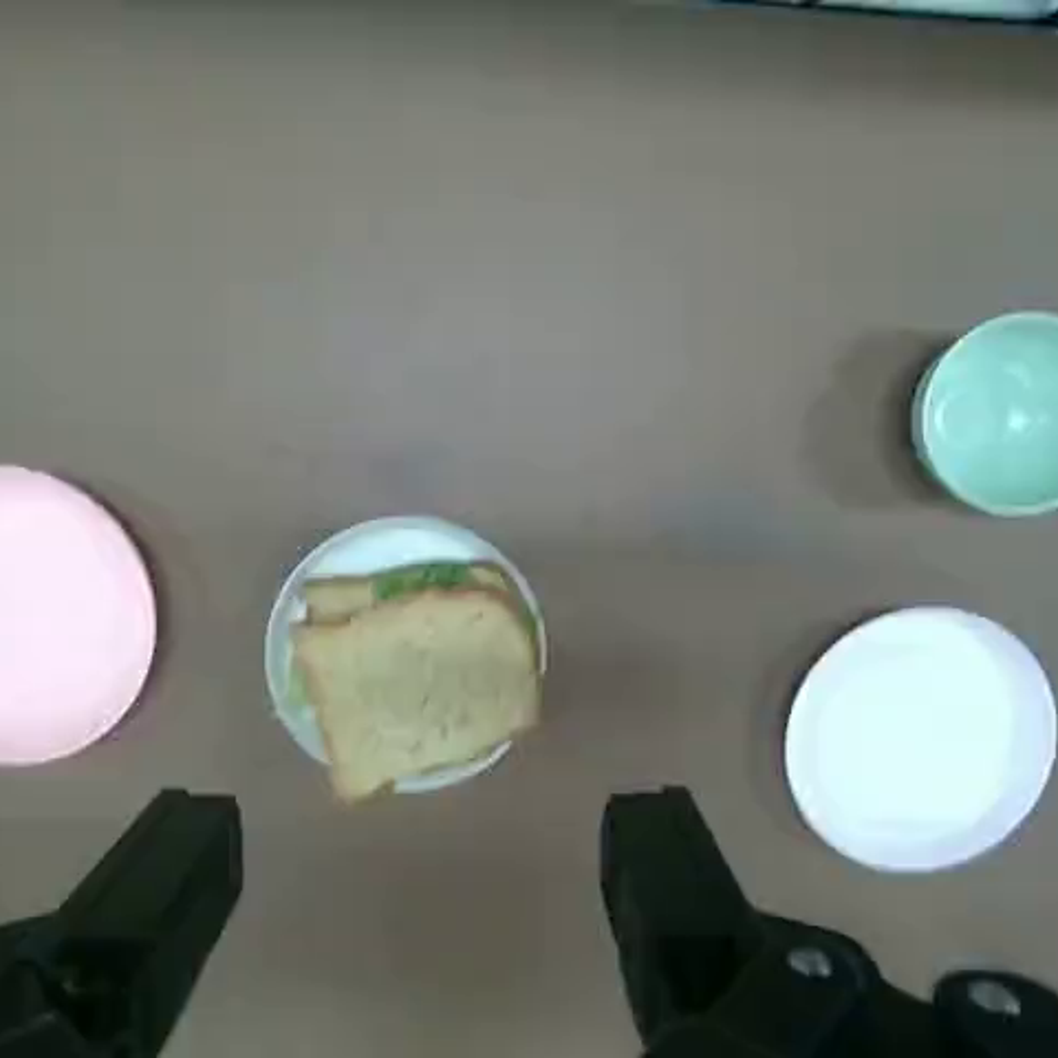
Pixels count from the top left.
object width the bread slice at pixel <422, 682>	14 centimetres.
